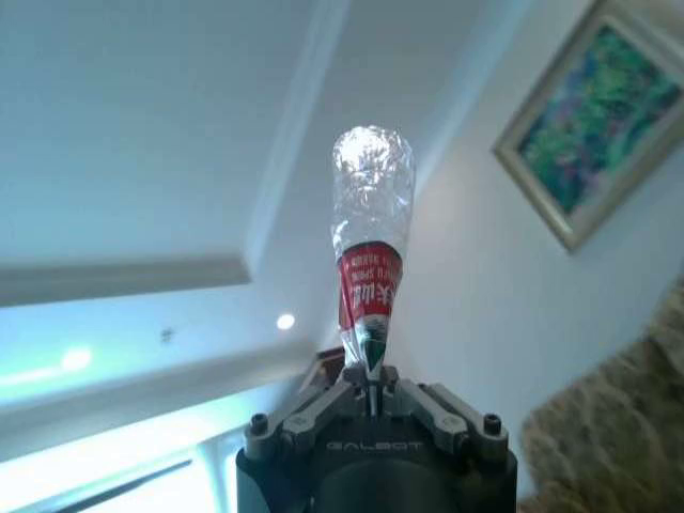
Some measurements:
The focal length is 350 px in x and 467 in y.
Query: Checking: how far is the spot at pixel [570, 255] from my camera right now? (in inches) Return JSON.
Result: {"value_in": 58.6}
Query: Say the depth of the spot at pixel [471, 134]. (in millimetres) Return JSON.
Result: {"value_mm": 1851}
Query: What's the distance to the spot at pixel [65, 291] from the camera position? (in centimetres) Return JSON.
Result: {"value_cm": 159.3}
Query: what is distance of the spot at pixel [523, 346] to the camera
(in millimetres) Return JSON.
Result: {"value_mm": 1649}
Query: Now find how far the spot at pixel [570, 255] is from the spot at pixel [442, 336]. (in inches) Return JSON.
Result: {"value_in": 29.2}
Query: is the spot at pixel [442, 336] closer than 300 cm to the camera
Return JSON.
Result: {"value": true}
